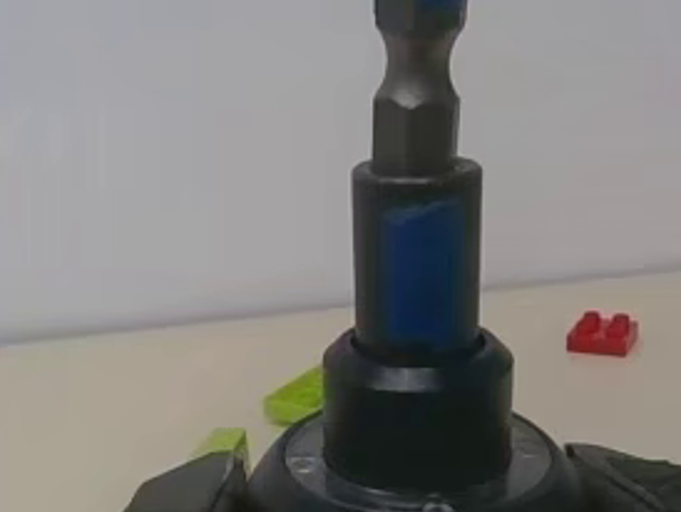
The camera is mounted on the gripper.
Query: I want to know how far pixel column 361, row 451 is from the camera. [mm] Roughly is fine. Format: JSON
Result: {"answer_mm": 81}
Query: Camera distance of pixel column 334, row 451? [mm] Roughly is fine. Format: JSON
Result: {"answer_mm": 84}
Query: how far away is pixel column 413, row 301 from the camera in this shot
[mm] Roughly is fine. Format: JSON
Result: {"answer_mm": 80}
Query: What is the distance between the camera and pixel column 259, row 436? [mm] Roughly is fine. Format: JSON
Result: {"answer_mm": 485}
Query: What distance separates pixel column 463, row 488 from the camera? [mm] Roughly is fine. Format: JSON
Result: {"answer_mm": 80}
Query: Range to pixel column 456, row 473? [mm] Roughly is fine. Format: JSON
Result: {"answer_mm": 80}
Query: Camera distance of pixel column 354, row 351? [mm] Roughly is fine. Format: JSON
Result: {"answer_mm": 85}
